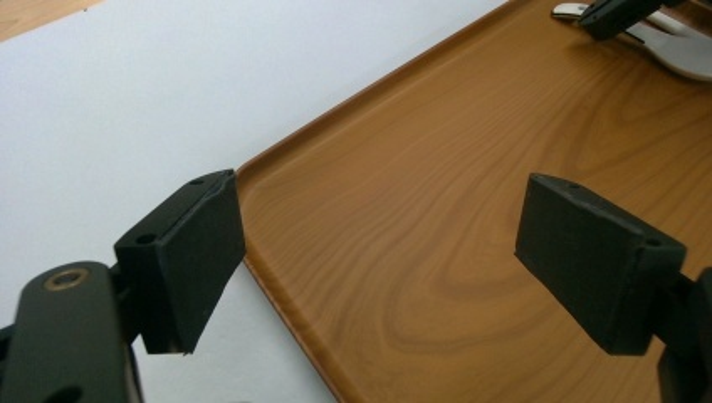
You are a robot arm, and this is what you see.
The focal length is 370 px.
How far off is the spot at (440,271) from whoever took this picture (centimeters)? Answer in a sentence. The distance from the camera to the spot at (440,271) is 19.5 centimetres.
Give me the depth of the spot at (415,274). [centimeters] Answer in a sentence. From the lens, the spot at (415,274) is about 19.5 centimetres away.
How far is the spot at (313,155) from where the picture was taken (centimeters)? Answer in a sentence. Seen from the camera, the spot at (313,155) lies at a depth of 23.0 centimetres.
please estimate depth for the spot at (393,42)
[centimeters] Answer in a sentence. The z-distance from the camera to the spot at (393,42) is 27.8 centimetres.
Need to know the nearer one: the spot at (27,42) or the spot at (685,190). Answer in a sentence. Of the spot at (27,42) and the spot at (685,190), the shallower in depth is the spot at (685,190).
